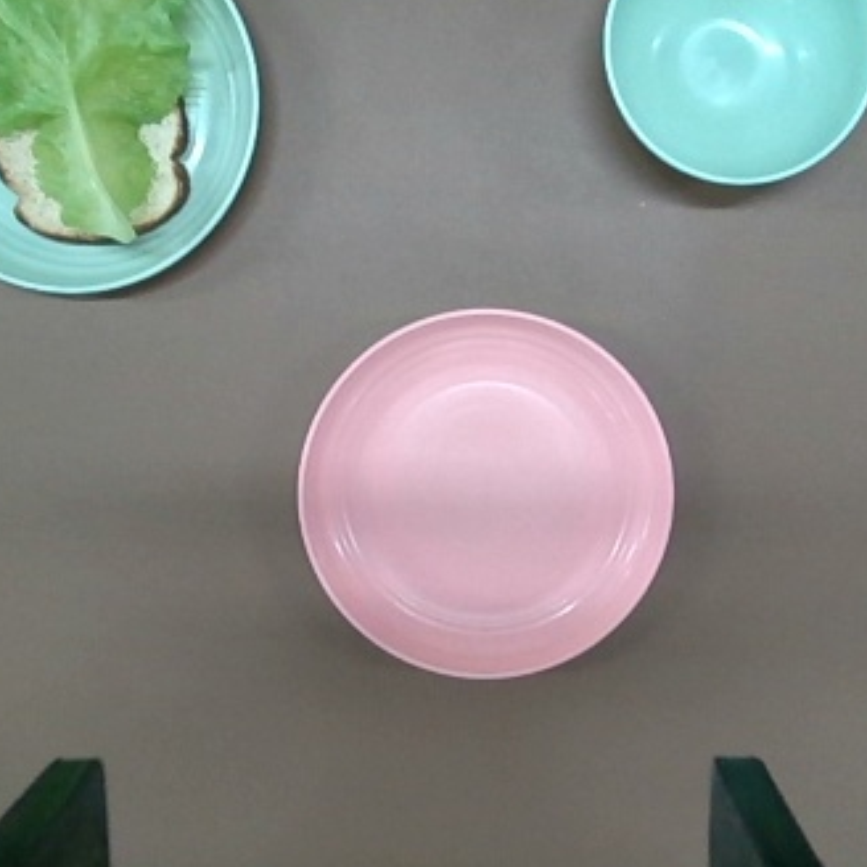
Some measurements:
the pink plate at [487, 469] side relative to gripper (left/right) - right
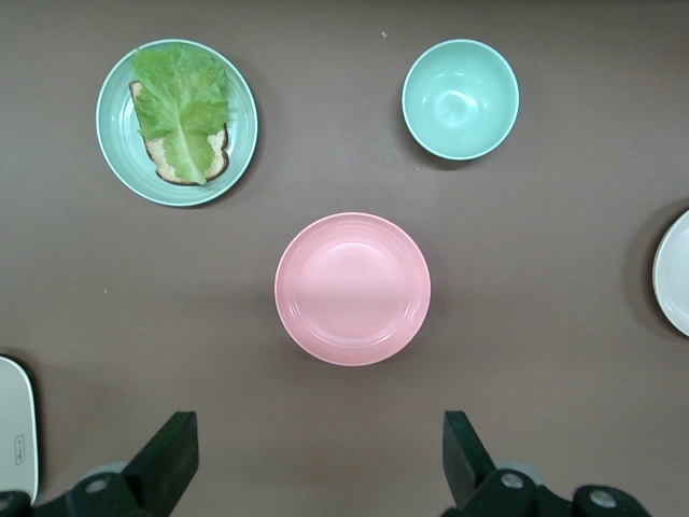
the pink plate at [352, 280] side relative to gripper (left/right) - right
